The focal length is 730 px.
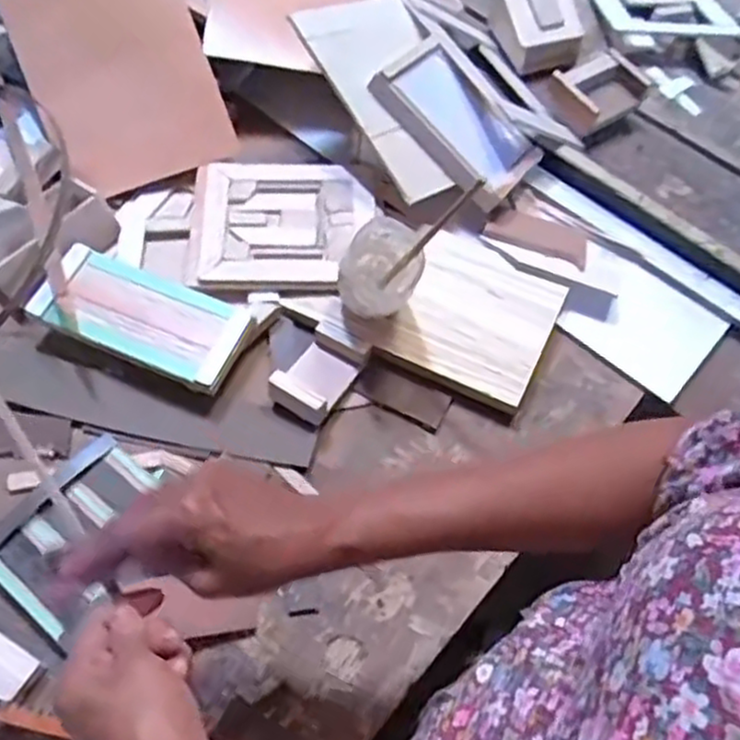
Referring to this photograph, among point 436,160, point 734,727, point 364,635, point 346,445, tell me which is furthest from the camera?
point 436,160

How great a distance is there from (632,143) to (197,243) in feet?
1.547

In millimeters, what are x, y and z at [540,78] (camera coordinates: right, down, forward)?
(183, -312, 767)

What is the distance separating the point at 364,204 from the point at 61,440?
336mm

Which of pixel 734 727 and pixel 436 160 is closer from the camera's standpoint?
pixel 734 727

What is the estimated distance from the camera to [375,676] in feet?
1.690

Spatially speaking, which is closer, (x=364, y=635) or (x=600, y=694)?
(x=600, y=694)

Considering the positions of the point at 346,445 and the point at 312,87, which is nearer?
the point at 346,445

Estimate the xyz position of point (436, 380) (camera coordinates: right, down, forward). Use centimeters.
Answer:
(5.7, 0.9, 62.1)

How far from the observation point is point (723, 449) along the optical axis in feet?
1.069

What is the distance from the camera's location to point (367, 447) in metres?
0.603

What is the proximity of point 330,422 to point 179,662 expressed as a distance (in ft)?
0.861

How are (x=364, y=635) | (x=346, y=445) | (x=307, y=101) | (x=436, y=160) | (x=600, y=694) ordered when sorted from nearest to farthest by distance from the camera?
(x=600, y=694), (x=364, y=635), (x=346, y=445), (x=436, y=160), (x=307, y=101)

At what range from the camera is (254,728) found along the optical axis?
1.627ft

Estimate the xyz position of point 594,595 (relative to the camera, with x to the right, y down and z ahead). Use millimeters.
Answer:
(121, 121, 389)

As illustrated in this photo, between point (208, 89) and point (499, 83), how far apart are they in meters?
0.313

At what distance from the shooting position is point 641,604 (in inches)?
10.27

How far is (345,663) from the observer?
51.9cm

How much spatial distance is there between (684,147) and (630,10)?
0.705 feet

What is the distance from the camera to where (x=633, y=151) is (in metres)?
0.765

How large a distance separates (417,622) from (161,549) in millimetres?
233

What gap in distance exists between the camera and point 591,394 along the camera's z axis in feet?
2.073

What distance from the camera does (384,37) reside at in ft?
2.312
